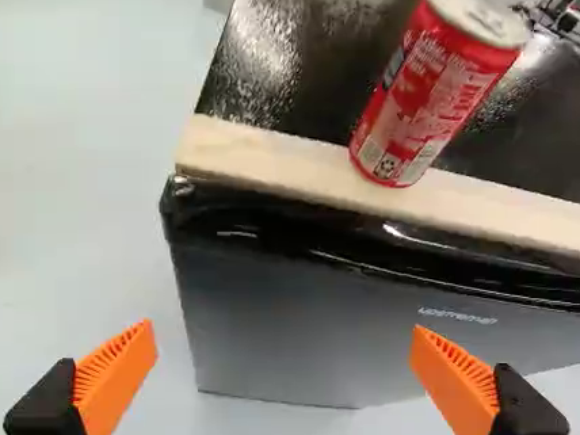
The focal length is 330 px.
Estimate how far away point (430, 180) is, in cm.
25.2
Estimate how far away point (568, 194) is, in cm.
28.4
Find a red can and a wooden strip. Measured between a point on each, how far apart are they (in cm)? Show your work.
Red can: at (437, 88), depth ≈ 16.7 cm
Wooden strip: at (274, 167), depth ≈ 23.2 cm
Gap across the image ≈ 8.9 cm
Depth gap = 23.2 − 16.7 = 6.5 cm
Total distance = √(gap across the image² + depth gap²) = √(8.9² + 6.5²) = 11.0 cm
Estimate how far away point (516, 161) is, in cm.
29.3
